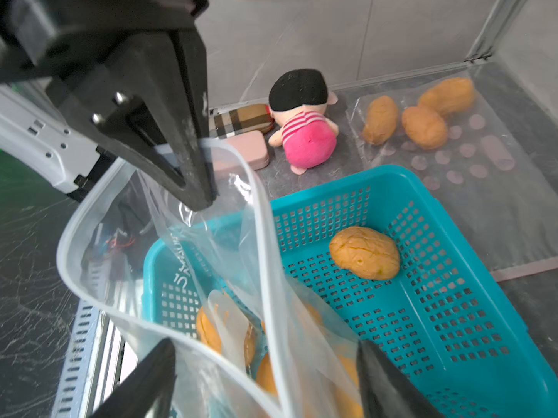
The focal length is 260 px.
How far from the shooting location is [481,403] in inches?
9.91

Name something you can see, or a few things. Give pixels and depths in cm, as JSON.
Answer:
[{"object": "doll", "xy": [303, 127], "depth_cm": 44.0}]

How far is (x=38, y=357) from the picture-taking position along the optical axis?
36.6 cm

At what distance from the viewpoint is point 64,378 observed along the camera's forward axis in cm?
35.1

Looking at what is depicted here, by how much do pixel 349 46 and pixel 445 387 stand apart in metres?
0.592

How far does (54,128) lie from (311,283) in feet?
1.239

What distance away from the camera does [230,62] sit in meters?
0.570

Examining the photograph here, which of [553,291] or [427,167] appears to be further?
[427,167]

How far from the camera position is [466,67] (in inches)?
22.49

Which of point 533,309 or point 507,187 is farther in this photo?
point 507,187

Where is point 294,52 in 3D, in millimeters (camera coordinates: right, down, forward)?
(33, -326, 570)

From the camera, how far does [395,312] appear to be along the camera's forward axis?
349 mm

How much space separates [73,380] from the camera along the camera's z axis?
350mm

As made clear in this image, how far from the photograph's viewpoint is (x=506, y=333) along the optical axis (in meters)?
0.244

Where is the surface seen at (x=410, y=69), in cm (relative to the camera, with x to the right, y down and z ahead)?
(32.1, -32.0, 64.1)

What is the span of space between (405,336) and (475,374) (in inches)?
2.88

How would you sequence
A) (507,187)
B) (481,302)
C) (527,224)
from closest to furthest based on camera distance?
(481,302) < (527,224) < (507,187)

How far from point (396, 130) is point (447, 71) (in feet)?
0.718
